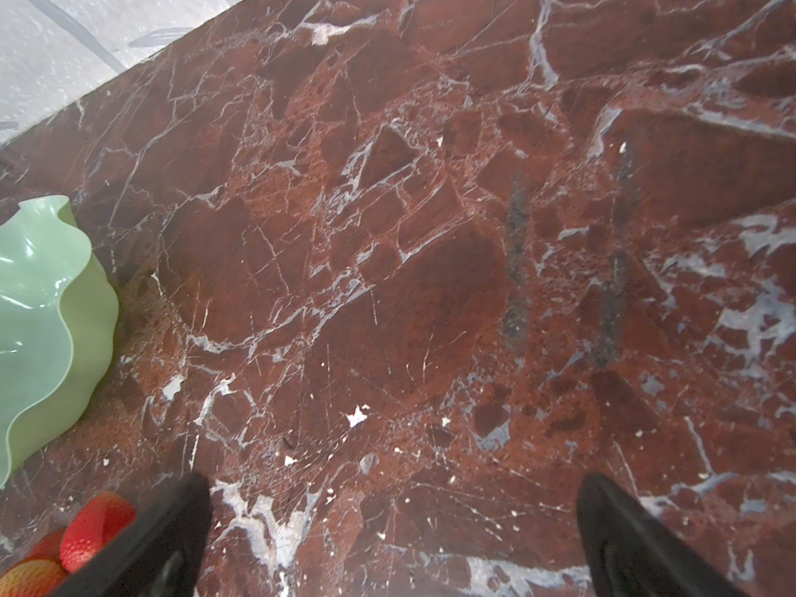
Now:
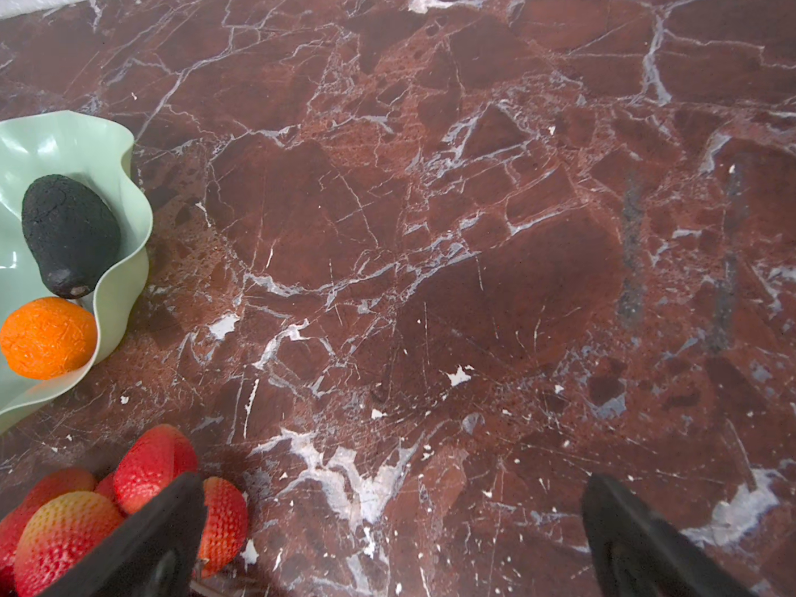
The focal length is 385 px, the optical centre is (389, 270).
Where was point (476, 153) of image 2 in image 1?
[371, 181]
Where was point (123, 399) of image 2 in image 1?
[105, 461]
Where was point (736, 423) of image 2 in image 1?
[624, 445]
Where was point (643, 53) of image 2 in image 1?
[530, 32]
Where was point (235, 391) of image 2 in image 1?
[182, 448]
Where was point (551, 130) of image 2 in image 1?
[439, 141]
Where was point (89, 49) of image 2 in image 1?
[77, 146]
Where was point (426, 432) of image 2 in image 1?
[329, 475]
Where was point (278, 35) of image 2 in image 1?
[209, 98]
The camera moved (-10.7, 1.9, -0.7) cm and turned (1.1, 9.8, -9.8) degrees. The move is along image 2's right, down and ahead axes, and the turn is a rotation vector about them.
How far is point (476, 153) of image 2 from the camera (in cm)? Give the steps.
Match in image 1: (371, 181)
Lens distortion: small
Corrected for the turn = (371, 181) rotated by (-1.1, -9.8, 9.8) degrees = (320, 180)
Parallax in x = 320 − 476 = -156 px
Pixels from centre = 320 − 389 = -69 px
Depth = (focal length × move right − pixels from centre × move ahead) ÷ parallax = (385 × (-10.7) − (-69) × (-0.7)) ÷ (-156) = (-4119.5 − 48.3) ÷ (-156) = -4167.8 ÷ (-156) = 26.7 cm
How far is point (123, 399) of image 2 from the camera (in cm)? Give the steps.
Match in image 1: (105, 461)
Lens distortion: small, but non-square pixels can throw off triangulation
Depth ≈ 25.4 cm
